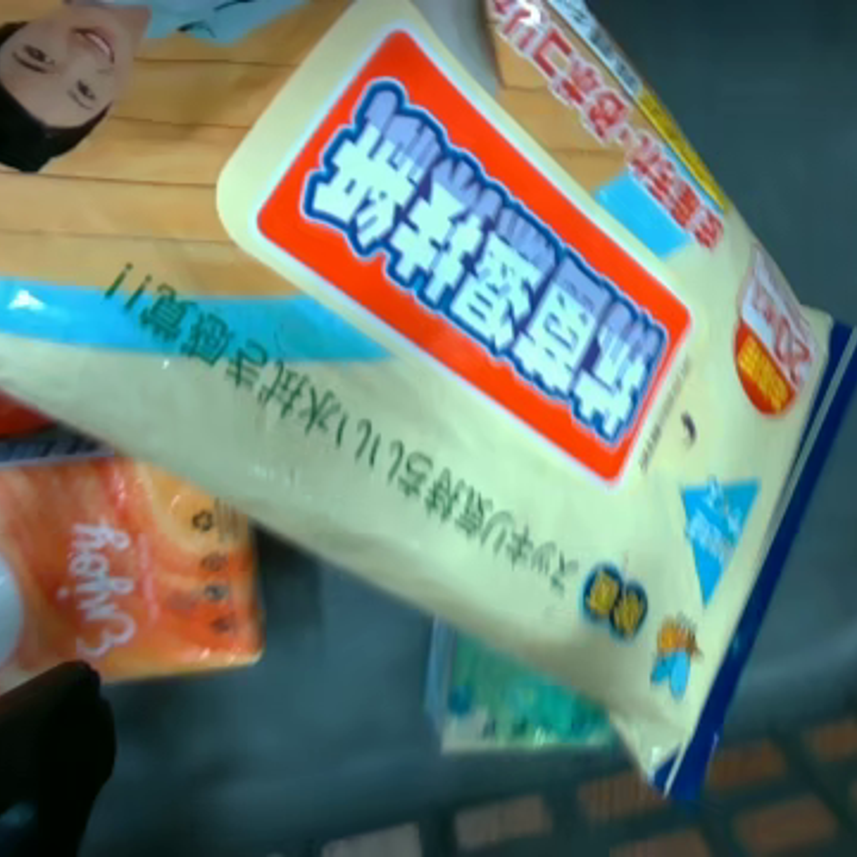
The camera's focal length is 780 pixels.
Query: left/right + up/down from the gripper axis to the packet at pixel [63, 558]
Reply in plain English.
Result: The gripper should go 9.5 centimetres left and 2.8 centimetres down.
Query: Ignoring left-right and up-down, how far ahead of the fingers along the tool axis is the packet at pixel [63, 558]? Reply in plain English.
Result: Around 6.9 centimetres to go.
